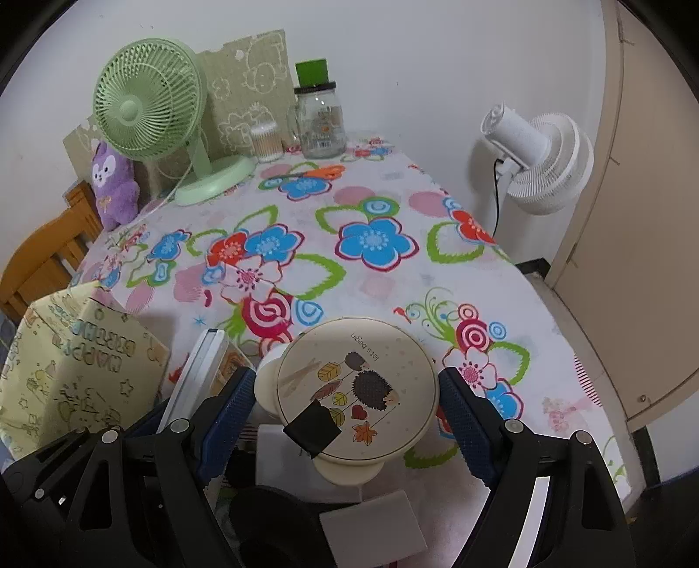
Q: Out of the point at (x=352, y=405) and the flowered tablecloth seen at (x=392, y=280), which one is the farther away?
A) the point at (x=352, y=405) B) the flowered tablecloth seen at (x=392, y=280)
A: B
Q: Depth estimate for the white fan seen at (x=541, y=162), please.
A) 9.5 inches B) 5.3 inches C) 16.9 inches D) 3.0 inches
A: C
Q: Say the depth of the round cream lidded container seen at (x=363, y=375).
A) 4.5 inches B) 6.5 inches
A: A
